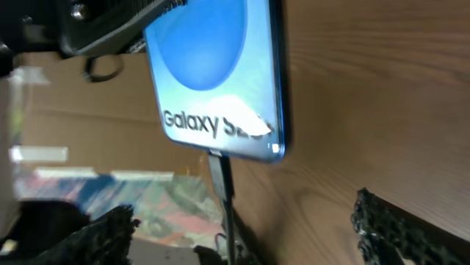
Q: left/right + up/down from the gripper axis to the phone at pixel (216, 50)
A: left 6 mm and up 61 mm
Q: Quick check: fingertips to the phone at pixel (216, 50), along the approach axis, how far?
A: approximately 22 mm
